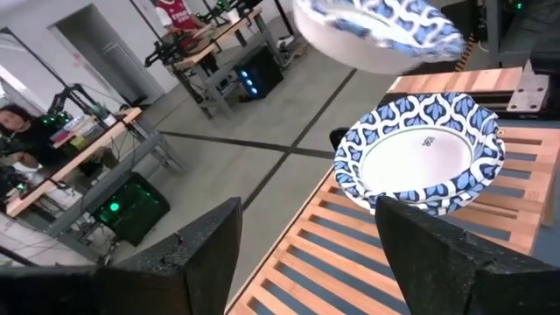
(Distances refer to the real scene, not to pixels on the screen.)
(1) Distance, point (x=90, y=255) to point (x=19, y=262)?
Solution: 2.4 feet.
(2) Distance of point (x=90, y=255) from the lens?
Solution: 9.1 feet.
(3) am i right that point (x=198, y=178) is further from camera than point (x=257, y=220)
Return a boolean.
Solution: True
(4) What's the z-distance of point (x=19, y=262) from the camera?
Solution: 9.2 feet.
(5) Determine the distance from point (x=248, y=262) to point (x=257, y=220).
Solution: 1.1 feet.
